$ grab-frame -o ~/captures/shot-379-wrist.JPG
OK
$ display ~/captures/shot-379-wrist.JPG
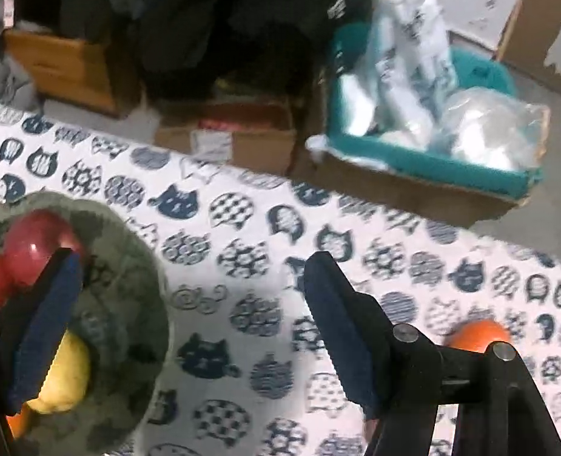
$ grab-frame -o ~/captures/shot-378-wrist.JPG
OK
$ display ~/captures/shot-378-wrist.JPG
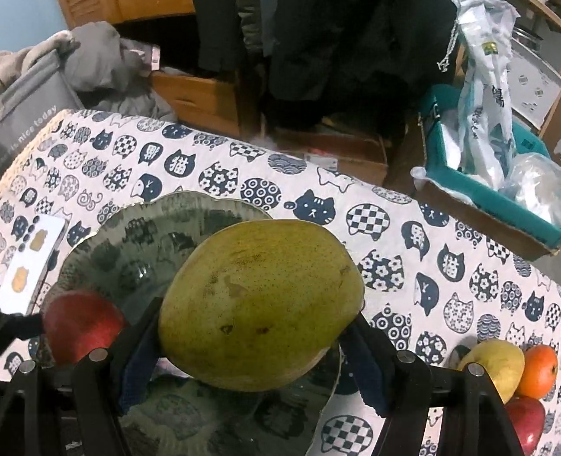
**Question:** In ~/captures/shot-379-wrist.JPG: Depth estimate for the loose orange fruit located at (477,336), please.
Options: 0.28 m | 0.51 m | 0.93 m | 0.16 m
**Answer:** 0.28 m

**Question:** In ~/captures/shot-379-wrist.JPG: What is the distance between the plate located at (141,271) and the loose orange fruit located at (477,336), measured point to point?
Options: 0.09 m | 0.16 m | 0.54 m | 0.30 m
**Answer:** 0.30 m

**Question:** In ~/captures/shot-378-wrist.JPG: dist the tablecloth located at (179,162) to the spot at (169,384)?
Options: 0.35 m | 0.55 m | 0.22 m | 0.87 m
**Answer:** 0.22 m

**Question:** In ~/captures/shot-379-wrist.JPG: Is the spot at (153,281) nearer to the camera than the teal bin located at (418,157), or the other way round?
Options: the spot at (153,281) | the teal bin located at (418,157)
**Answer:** the spot at (153,281)

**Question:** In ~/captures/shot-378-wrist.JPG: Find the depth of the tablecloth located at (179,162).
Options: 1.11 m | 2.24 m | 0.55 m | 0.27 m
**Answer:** 0.27 m

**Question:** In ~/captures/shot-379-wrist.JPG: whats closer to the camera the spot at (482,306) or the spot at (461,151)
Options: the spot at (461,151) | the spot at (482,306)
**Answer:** the spot at (482,306)

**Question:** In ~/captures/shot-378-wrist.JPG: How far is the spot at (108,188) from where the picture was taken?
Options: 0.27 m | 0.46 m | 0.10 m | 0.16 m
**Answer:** 0.27 m

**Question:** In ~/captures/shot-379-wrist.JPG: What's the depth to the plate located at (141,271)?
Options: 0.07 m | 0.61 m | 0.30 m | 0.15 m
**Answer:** 0.30 m

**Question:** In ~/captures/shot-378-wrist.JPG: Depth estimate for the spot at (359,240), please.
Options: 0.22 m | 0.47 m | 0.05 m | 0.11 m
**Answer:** 0.22 m

